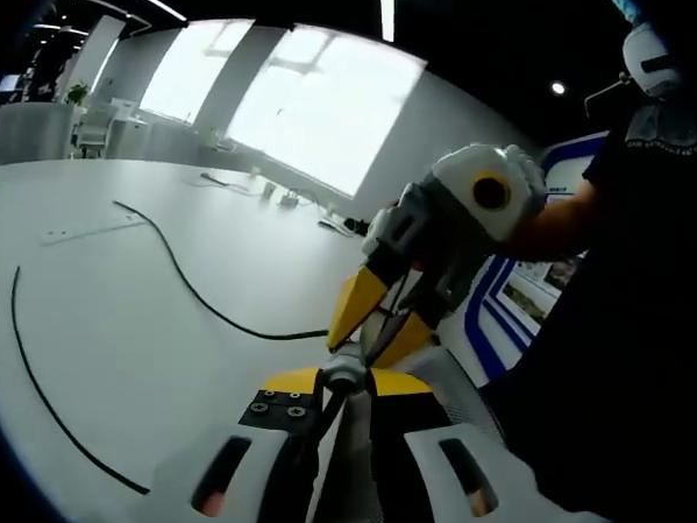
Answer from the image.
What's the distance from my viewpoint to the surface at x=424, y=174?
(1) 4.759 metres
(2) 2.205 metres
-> (2) 2.205 metres
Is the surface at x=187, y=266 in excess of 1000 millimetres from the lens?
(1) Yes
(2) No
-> (2) No
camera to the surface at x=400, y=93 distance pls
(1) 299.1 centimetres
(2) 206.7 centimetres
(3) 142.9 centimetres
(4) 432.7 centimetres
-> (2) 206.7 centimetres
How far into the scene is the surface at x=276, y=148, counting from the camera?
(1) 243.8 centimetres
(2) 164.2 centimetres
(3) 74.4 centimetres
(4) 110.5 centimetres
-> (1) 243.8 centimetres
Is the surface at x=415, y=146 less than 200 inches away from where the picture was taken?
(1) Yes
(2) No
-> (1) Yes
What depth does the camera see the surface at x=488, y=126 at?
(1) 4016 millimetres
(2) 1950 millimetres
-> (2) 1950 millimetres
